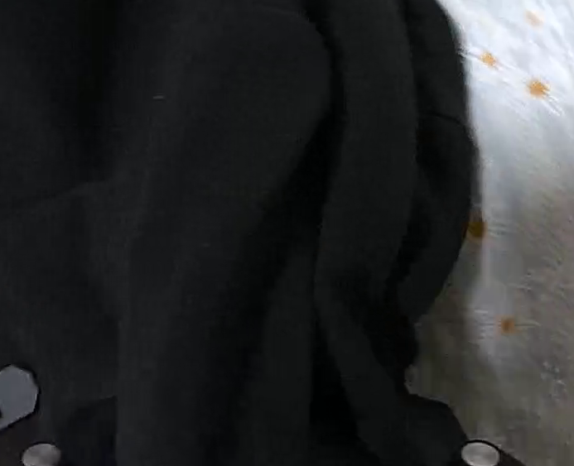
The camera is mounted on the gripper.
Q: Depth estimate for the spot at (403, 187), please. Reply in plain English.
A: 11 centimetres, roughly.
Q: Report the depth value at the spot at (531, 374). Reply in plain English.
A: 11 centimetres from the camera.
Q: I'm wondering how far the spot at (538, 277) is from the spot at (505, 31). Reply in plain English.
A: 6 centimetres or so.
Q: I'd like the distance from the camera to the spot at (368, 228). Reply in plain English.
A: Its depth is about 10 centimetres.
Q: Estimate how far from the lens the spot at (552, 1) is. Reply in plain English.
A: Depth: 11 centimetres.
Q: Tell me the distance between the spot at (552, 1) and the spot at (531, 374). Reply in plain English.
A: Estimated: 9 centimetres.
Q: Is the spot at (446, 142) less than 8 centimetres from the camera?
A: No
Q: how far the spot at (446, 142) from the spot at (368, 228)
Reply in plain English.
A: Best guess: 4 centimetres.
